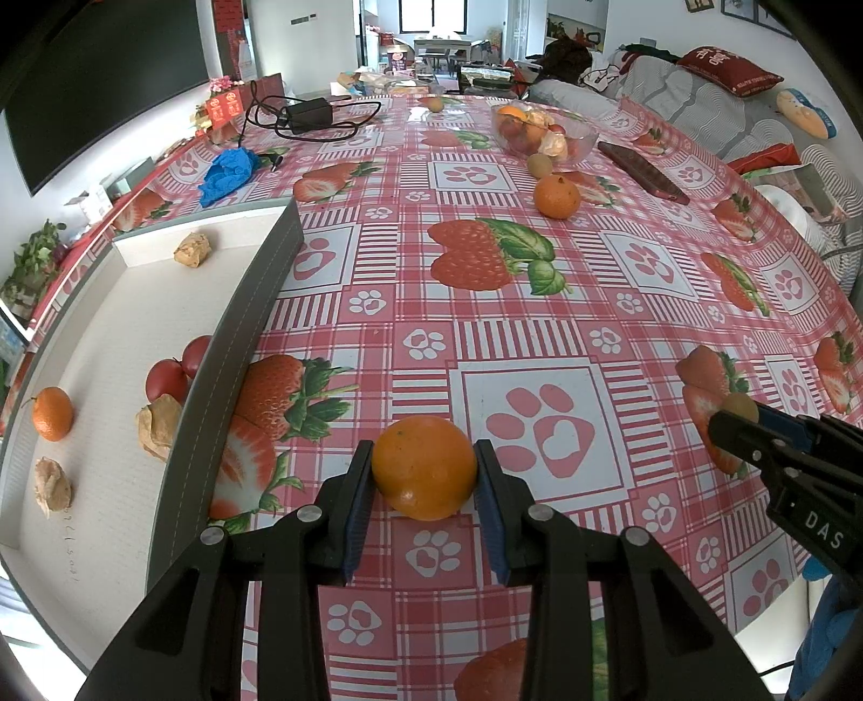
> the orange at pixel column 424, row 461 broader than 60 mm
Format: JSON
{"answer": false}
> What's the z-distance of the blue cloth at pixel column 232, row 169 from the camera (mm)? Format: JSON
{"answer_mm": 284}
> Is the orange at pixel column 424, row 461 nearer to the camera than the yellowish fruit at pixel column 540, row 166, or the other way round? Format: JSON
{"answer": "orange"}
